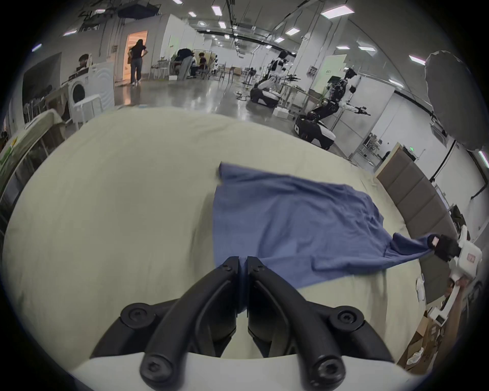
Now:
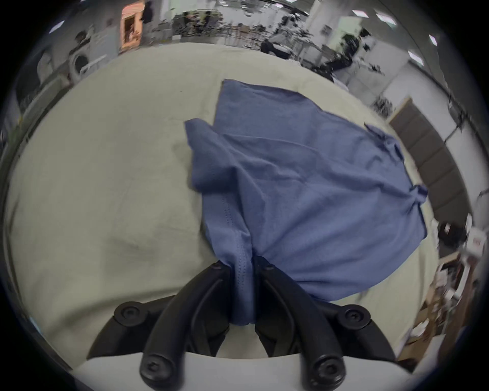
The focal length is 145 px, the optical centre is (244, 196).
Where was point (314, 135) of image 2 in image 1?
hidden
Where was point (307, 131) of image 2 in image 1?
hidden
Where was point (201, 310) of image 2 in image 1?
on the gripper
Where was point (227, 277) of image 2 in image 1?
on the gripper
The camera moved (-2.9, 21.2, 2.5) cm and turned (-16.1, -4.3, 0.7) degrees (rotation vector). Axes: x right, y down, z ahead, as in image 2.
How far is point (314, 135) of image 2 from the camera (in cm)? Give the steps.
In image 1: hidden, so can't triangulate
Depth: about 20.8 cm
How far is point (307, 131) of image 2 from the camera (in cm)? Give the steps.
In image 1: hidden, so can't triangulate
Depth: about 20.7 cm
